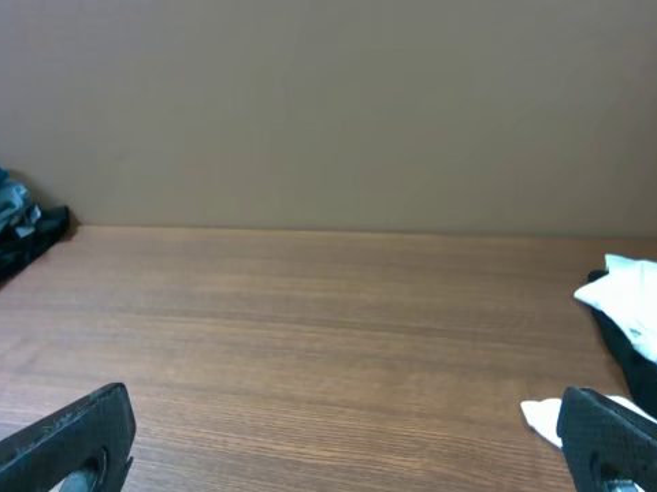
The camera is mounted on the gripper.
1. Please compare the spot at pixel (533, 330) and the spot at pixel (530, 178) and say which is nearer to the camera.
The spot at pixel (533, 330)
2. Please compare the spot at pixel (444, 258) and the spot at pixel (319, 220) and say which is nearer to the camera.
The spot at pixel (444, 258)
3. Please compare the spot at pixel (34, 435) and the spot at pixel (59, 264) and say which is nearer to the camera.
The spot at pixel (34, 435)
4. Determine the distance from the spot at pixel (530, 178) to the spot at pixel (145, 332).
About 48.7 centimetres
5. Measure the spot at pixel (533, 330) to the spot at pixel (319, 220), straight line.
About 34.0 centimetres
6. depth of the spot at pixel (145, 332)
About 45.8 centimetres
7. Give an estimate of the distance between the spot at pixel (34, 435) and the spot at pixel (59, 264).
About 63.3 centimetres
